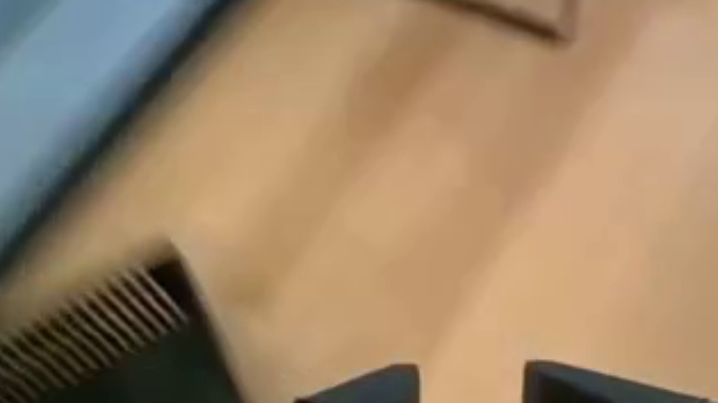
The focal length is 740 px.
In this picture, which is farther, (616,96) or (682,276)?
(616,96)

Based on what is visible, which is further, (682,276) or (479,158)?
(479,158)

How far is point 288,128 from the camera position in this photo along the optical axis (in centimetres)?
47.7

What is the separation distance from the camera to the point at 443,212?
16.78 inches

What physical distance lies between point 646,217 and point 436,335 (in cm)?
13.5

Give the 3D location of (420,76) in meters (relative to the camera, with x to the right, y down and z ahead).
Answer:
(0.040, -0.079, 0.483)

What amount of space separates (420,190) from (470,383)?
0.122 metres

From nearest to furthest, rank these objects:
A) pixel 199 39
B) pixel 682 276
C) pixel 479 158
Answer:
pixel 682 276
pixel 479 158
pixel 199 39

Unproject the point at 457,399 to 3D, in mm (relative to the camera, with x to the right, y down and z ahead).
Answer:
(50, 101, 367)

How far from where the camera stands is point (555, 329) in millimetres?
378

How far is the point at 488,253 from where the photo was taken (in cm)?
40.8

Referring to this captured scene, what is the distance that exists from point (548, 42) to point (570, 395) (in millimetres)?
429

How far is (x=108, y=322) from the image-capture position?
0.388 m

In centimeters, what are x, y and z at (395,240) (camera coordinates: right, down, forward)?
(2.1, 2.3, 42.2)

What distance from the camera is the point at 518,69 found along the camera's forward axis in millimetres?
473

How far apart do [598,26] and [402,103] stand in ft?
0.449

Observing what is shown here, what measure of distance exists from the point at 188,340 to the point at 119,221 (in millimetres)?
112

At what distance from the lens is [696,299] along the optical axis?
1.226 ft

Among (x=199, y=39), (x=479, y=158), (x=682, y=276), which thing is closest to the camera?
(x=682, y=276)

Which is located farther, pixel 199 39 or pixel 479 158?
pixel 199 39

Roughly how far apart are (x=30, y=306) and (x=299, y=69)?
0.732 feet

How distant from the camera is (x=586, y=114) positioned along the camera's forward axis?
44.5 cm

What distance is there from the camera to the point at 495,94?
0.465m
